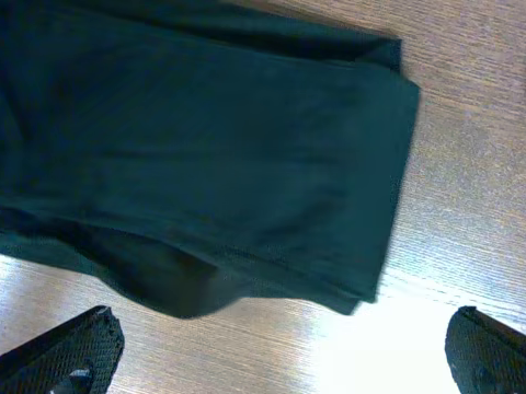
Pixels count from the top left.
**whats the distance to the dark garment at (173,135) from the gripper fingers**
9.7 in

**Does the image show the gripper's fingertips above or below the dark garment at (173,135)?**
below

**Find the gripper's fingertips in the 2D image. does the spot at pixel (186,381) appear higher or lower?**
lower

